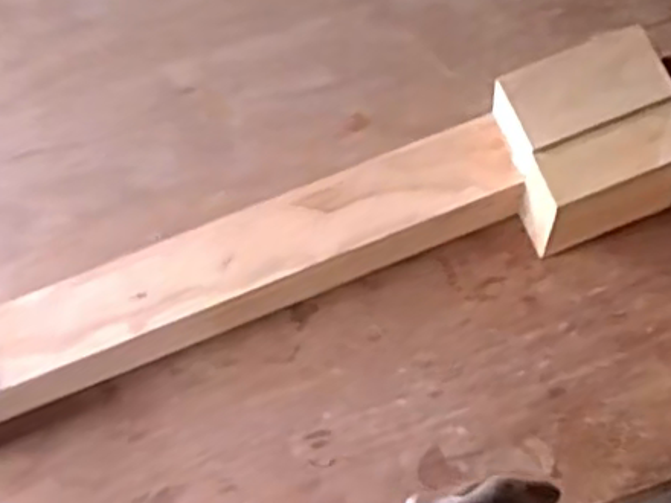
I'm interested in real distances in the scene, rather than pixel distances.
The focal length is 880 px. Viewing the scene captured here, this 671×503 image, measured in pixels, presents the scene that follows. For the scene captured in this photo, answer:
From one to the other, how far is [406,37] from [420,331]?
0.27 meters

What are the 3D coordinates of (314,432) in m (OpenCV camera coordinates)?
(-0.015, 0.143, 0.686)

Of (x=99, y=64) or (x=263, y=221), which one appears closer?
(x=263, y=221)

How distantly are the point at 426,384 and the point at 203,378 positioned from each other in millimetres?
175

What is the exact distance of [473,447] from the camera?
26.43 inches

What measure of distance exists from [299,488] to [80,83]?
0.41m

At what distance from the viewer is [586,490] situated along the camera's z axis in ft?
2.10

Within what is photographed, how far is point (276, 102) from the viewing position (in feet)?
2.59

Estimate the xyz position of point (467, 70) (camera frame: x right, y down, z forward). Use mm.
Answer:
(118, -156, 774)

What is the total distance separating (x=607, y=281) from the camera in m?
0.71

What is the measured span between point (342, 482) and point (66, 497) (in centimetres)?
22.3

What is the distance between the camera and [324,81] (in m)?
0.79

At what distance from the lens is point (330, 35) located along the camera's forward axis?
2.642 feet

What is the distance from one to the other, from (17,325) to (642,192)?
1.551 ft

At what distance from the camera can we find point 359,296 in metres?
0.72

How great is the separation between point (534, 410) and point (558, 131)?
21.7 cm

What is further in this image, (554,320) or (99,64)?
(99,64)

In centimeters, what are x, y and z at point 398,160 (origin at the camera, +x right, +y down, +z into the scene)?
(5.3, -7.1, 70.7)

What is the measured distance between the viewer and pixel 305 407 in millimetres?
698

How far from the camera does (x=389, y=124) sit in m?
0.77
